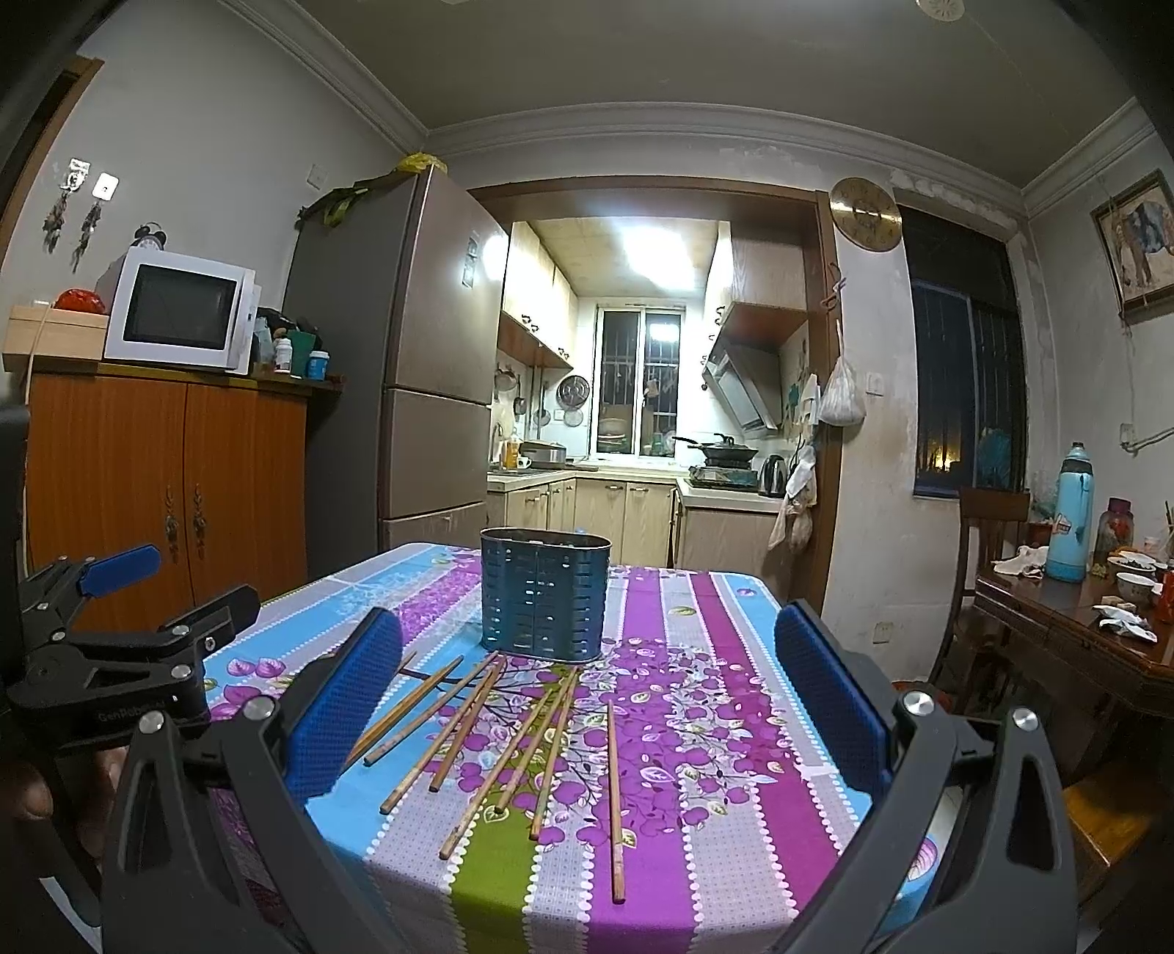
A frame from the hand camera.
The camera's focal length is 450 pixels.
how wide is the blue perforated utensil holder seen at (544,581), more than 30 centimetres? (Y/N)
N
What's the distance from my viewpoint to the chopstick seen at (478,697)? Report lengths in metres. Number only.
0.396
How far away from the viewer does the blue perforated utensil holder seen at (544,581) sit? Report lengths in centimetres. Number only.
48.8
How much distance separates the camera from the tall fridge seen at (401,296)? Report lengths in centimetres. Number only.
106.7
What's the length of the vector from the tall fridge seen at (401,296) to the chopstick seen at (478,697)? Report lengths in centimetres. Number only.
106.1
